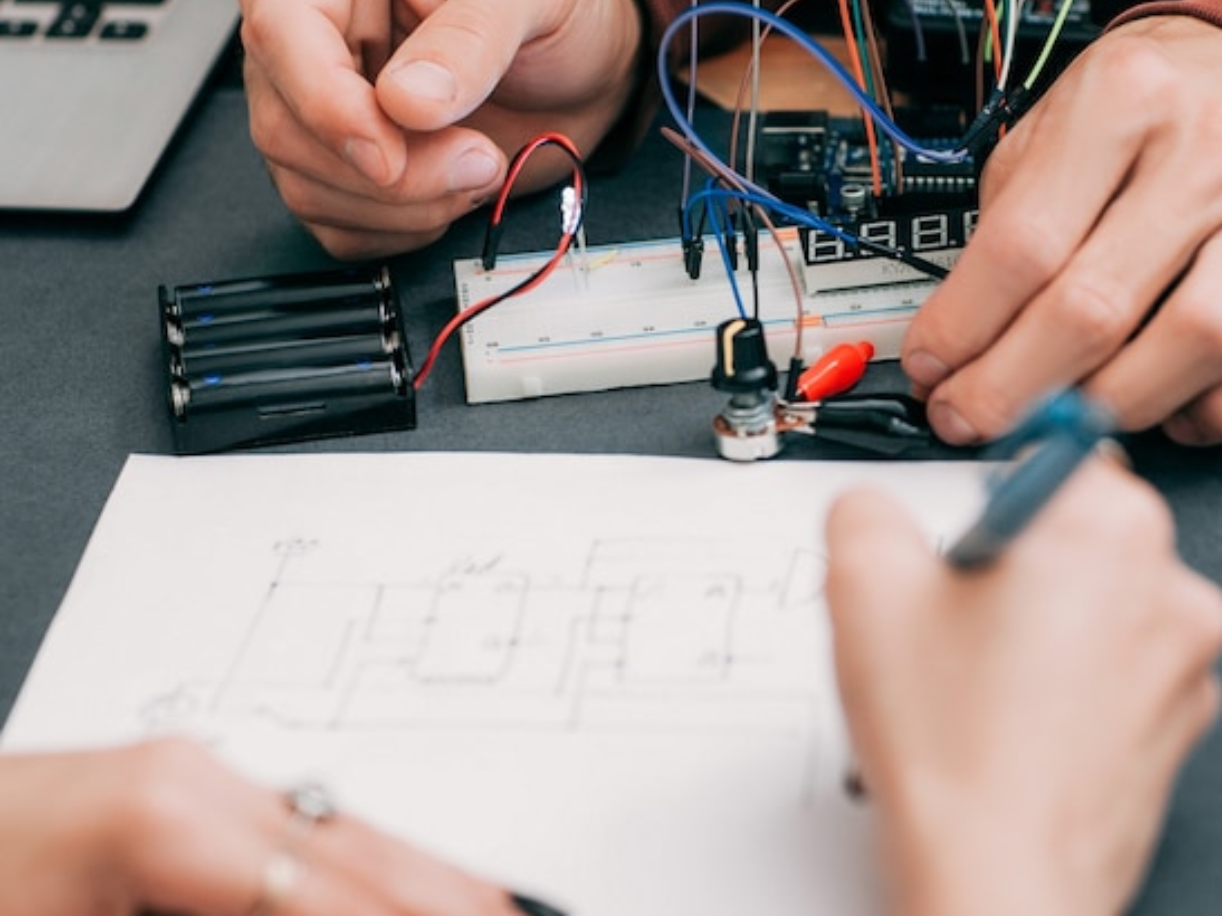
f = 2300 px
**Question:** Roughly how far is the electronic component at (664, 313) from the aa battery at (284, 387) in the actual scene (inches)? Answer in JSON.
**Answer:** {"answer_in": 3.7}

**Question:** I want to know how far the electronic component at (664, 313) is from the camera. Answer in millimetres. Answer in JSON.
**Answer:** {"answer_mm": 569}

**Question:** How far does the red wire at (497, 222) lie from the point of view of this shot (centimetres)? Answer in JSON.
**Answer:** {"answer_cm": 58.5}

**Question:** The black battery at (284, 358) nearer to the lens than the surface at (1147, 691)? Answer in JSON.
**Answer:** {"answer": false}

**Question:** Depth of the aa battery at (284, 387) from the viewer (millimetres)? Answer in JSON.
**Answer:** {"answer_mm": 548}

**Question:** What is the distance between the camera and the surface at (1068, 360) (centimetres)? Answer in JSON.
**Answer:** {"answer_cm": 50.9}

